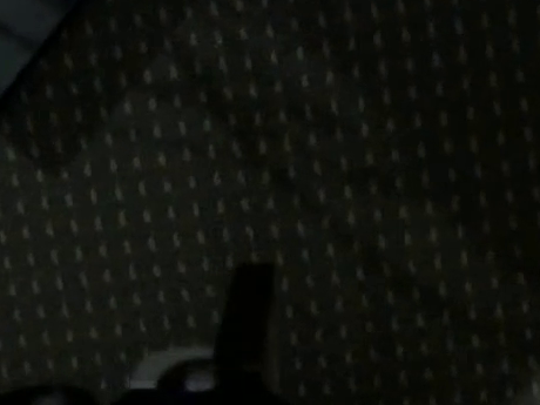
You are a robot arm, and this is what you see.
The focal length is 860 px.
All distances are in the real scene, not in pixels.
Prompt: Straight-line distance, the spot at (83, 339) to the spot at (49, 403)?
Response: 81.7 cm

Prompt: The spot at (182, 225) is how far from the camera?
Response: It's roughly 86.5 cm from the lens.

Prompt: Taking depth into account, what's the distance between the spot at (168, 129) and the spot at (96, 72)?
Response: Roughly 8.9 cm.

Prompt: In this picture, how far from the camera is the spot at (96, 72)?
Response: Maybe 85.7 cm.

Prompt: How far off is the spot at (457, 179) from the spot at (168, 189)?
Response: approx 28.3 cm

